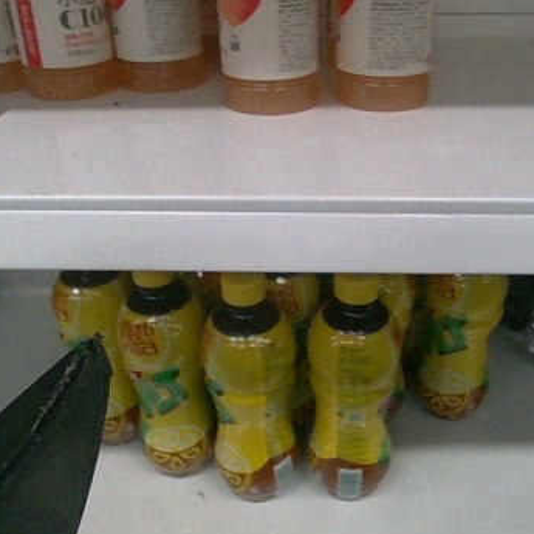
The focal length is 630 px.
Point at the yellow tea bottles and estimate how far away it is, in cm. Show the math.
Pixel: (246, 381)
Opposite edges: (207, 388), (294, 385)
Span in pixels = √((294 − 207)² + (388 − 385)²) = 87 px
Actual span ≈ 6.1 cm
Distance = focal length × actual span ÷ span in pixels = 630 × 6.1 ÷ 87 = 44.2 cm
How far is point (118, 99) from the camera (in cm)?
42.3
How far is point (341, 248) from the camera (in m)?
0.291
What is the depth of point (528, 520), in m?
0.476
